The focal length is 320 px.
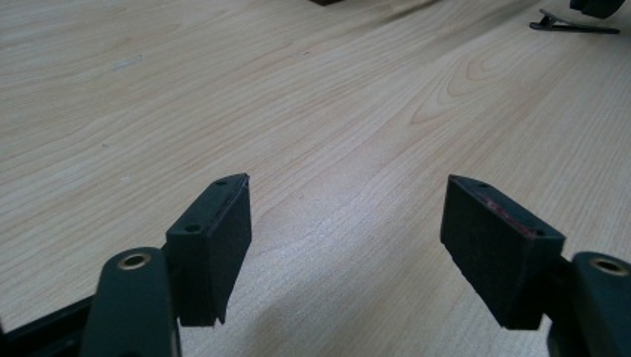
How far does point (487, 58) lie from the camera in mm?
256

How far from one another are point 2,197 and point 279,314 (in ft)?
0.474

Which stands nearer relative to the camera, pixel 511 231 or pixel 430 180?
pixel 511 231

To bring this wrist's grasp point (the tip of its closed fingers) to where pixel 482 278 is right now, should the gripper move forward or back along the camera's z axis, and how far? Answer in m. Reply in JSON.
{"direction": "back", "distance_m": 0.032}

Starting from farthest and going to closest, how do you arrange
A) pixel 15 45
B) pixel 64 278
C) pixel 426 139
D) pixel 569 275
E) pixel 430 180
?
pixel 15 45 → pixel 426 139 → pixel 430 180 → pixel 64 278 → pixel 569 275

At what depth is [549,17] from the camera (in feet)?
0.995

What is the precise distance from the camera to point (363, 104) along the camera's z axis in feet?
0.688

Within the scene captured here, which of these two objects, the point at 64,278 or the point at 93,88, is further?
the point at 93,88

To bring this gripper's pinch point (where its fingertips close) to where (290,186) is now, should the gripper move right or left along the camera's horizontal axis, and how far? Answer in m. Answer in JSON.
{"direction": "left", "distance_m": 0.022}

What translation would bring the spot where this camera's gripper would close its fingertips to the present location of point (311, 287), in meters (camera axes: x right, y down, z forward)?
(-0.011, 0.035, 0.013)

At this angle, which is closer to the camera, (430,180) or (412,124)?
(430,180)

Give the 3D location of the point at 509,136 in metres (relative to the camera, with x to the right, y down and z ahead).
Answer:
(0.116, -0.026, 0.192)

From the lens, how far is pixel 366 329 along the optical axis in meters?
0.117

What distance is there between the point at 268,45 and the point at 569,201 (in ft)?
0.748

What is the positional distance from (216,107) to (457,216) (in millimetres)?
161

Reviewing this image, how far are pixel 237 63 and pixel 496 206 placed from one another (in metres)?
0.214

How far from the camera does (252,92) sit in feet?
0.706

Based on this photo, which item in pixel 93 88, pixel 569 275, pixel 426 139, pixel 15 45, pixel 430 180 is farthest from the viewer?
pixel 15 45

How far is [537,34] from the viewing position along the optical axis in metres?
0.290

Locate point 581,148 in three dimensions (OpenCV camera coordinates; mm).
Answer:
(155, -18, 187)

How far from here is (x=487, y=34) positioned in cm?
28.8

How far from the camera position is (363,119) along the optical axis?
19.9 cm

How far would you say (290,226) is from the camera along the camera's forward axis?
0.145 metres

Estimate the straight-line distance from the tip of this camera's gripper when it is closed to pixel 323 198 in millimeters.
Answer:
44

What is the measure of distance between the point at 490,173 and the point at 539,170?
29 mm

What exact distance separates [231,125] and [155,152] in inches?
1.74

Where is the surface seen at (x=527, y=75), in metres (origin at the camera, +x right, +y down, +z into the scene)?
(0.159, -0.078, 0.241)
